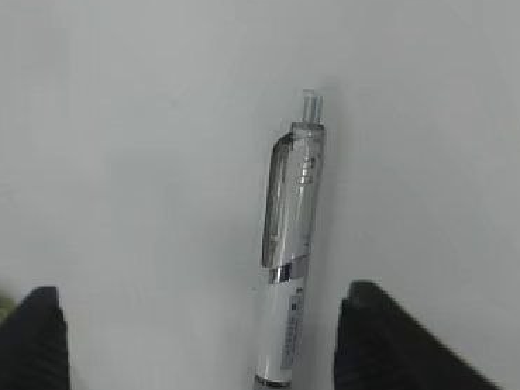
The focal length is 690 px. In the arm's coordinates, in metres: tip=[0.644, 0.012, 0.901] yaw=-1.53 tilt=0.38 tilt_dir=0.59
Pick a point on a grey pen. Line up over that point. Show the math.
Grey pen: at (296, 158)
Going straight down, the gripper lands at: (258, 202)
Gap right in the picture ≈ 0.013 m
Gap up in the picture ≈ 0.015 m
Picture right, in the arm's axes = (cos(yaw), sin(yaw)) = (cos(-1.53), sin(-1.53)) = (0.041, -0.999)
Picture up, in the arm's axes = (-sin(yaw), cos(yaw)) = (0.999, 0.041)
Move = gap right × picture right + gap up × picture up = 0.013 × (0.041, -0.999) + 0.015 × (0.999, 0.041) = (0.016, -0.012) m
Target = tip + move = (0.644, 0.012) + (0.016, -0.012) = (0.660, 0.000) m
Length of the move = √(0.016² + (-0.012)²) = 0.02000 m
Lined up before moving (within 0.02 m)? 0.02000 ≥ 0.02, so no
